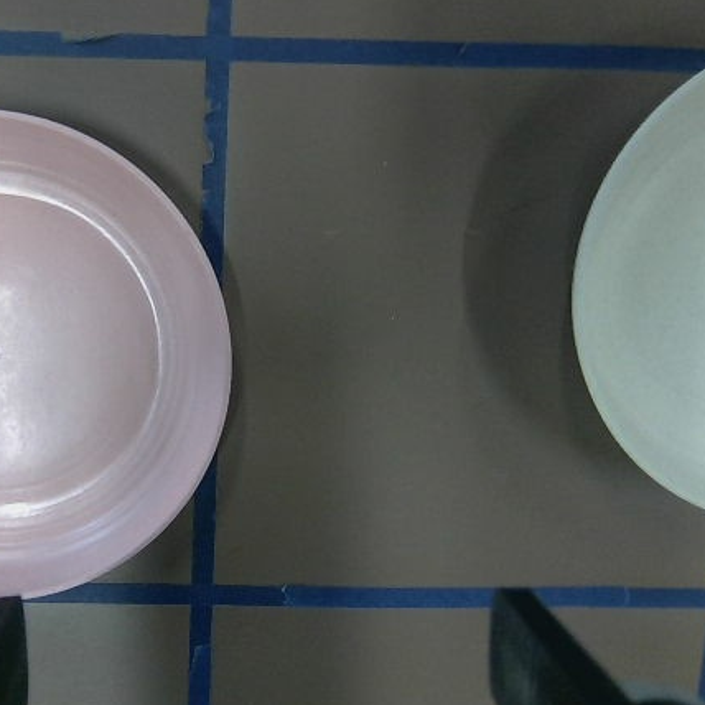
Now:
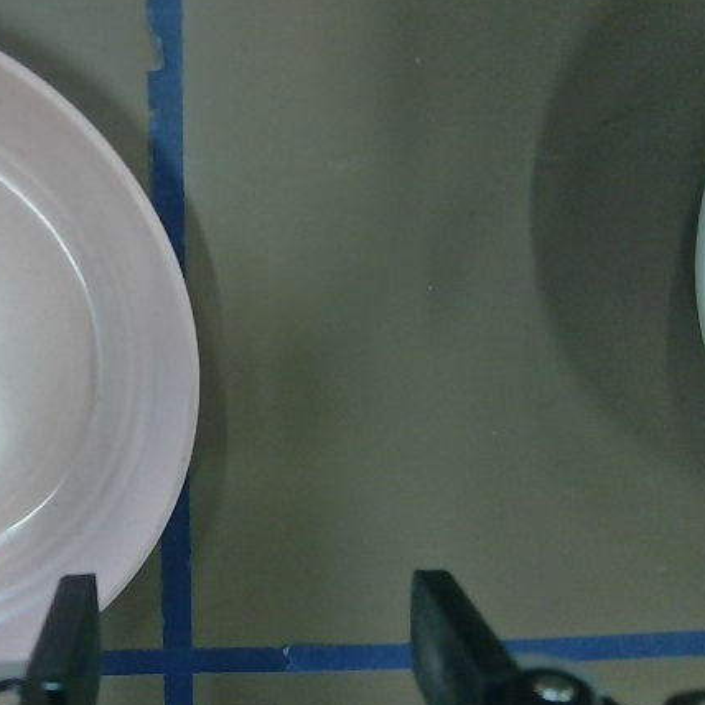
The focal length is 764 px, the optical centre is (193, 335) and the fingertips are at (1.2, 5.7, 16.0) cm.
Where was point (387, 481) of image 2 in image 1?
[361, 460]
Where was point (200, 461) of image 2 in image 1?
[227, 438]
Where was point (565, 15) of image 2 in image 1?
[487, 136]
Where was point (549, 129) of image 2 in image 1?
[474, 212]
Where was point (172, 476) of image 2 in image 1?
[207, 445]
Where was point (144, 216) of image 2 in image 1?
[198, 260]
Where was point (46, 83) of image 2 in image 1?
[139, 170]
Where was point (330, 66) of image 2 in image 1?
[326, 164]
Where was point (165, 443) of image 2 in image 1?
[203, 422]
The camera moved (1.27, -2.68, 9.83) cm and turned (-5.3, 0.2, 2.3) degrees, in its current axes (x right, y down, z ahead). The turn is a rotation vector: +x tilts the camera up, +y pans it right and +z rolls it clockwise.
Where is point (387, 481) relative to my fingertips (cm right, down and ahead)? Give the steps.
In image 1: (361, 460)
Lens distortion: small
With the camera's turn undone = (361, 460) rotated by (5.3, -0.2, -2.3) degrees = (360, 382)
Shift in y = 382 - 481 = -99 px
Pixels from centre = 382 - 335 = 47 px
Depth = (focal length · move down - pixels from centre · move ahead) / shift = (764 · (-2.68) - 47 · 9.83) / (-99) = (-2047.52 - 462.01) / (-99) = -2509.53 / (-99) = 25.3 cm
Right of the camera = (x - centre x) · depth / focal length = (387 - 193) · 25.3 / 764 = 6.4 cm
Down from the camera = (y - centre y) · depth / focal length = (481 - 335) · 25.3 / 764 = 4.8 cm
Offset = (right, down, depth) - fingertips = (6.4, 4.8, 25.3) - (1.2, 5.7, 16.0) = (5.2, -0.9, 9.3) cm
If I closed now, would that point be between the fingertips? no
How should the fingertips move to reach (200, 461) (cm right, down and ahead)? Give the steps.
In image 1: (227, 438)
Lens distortion: small
With the camera's turn undone = (227, 438) rotated by (5.3, -0.2, -2.3) degrees = (227, 365)
Shift in y = 365 - 461 = -96 px
Pixels from centre = 365 - 335 = 30 px
Depth = (focal length · move down - pixels from centre · move ahead) / shift = (764 · (-2.68) - 30 · 9.83) / (-96) = (-2047.52 - 294.9) / (-96) = -2342.42 / (-96) = 24.4 cm
Right of the camera = (x - centre x) · depth / focal length = (200 - 193) · 24.4 / 764 = 0.2 cm
Down from the camera = (y - centre y) · depth / focal length = (461 - 335) · 24.4 / 764 = 4.0 cm
Offset = (right, down, depth) - fingertips = (0.2, 4.0, 24.4) - (1.2, 5.7, 16.0) = (-1.0, -1.7, 8.4) cm
If I closed now, would that point be between the fingertips? no
